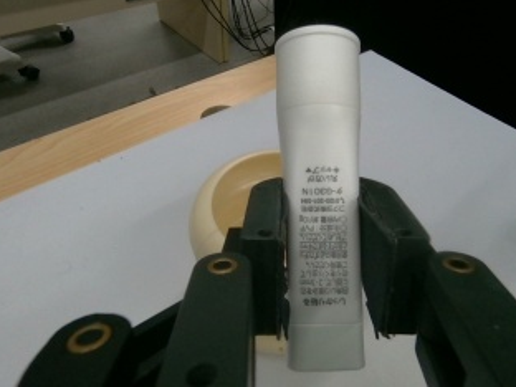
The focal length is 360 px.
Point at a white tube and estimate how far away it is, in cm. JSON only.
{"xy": [318, 91], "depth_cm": 8.8}
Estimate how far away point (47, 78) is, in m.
1.543
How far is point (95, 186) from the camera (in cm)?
32.2
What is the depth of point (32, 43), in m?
1.733
